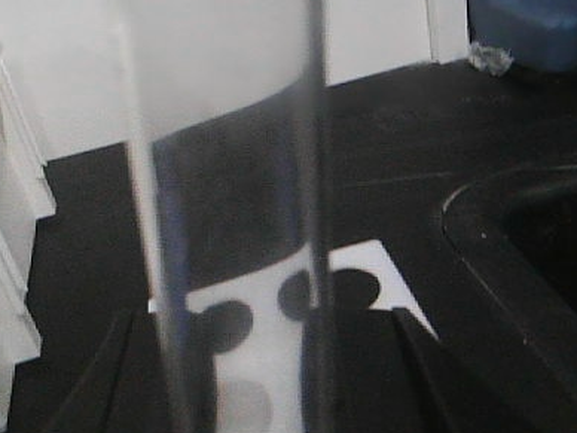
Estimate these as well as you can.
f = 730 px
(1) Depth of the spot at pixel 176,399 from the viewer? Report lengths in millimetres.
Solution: 89 millimetres
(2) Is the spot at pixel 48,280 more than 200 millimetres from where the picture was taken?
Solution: Yep
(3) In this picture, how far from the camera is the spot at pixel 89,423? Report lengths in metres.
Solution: 0.085 metres
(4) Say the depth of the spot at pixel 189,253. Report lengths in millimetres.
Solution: 84 millimetres
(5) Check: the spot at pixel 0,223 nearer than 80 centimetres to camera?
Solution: Yep
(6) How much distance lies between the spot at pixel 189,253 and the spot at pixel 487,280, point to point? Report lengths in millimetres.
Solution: 273 millimetres
